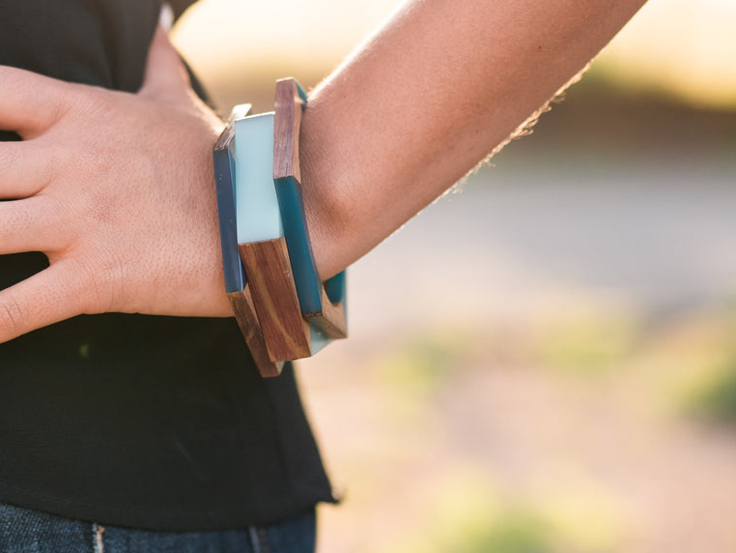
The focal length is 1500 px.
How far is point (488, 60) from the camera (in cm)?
48.0
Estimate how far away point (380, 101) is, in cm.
49.0
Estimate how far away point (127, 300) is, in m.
0.48
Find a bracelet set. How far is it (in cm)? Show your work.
Position in the image: (273, 236)
Edges: (249, 105), (291, 358)
Apparent size = √((291 − 249)² + (358 − 105)²) = 256 px
True size ≈ 8.3 cm
Distance = focal length × true size / apparent size = 1500 × 8.3 / 256 = 48.6 cm
